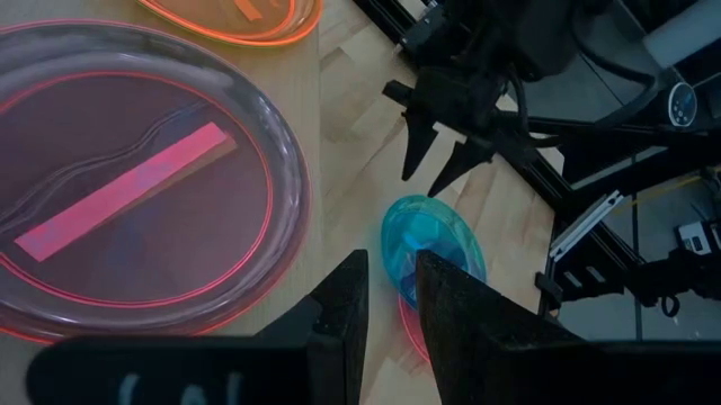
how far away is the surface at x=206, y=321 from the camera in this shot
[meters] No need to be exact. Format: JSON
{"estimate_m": 0.15}
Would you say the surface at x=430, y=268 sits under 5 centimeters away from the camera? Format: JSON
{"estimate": false}
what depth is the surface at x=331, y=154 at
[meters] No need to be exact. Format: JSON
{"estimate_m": 0.44}
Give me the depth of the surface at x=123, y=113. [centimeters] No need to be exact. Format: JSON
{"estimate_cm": 17}
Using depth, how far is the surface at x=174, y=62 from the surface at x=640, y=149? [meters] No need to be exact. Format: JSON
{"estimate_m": 0.64}
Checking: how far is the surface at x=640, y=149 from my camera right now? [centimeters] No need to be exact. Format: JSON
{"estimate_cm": 56}
